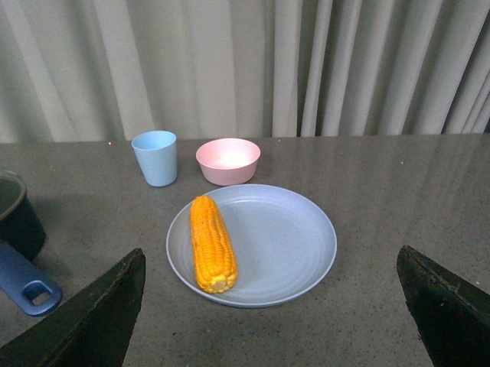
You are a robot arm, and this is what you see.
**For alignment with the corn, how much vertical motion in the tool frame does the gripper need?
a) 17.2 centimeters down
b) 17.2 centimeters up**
a

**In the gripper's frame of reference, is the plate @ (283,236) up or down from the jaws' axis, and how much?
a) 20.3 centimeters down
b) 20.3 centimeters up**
a

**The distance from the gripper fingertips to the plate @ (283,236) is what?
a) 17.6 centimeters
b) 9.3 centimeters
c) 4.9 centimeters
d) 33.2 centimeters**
d

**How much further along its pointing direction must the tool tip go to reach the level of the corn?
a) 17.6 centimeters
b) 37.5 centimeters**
a

